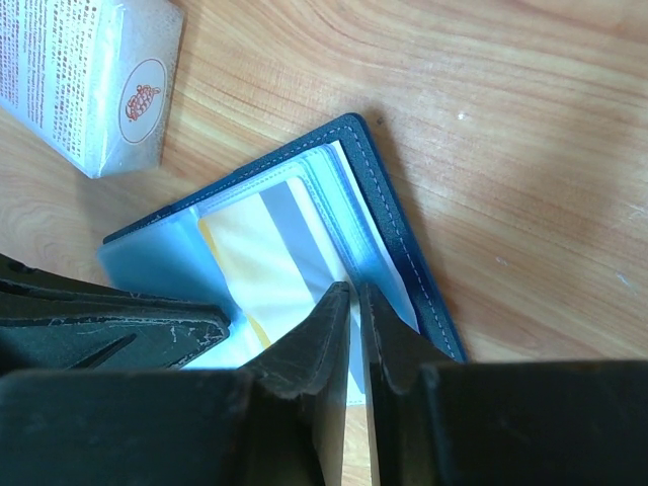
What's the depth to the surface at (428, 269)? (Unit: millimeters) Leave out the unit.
139
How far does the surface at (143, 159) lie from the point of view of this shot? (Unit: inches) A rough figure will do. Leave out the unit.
7
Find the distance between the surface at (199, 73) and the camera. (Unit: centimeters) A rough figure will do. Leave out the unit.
16
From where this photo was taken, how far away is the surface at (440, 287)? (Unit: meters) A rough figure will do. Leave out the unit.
0.14
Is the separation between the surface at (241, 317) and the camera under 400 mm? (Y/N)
Y.
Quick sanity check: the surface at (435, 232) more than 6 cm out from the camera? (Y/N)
Y.
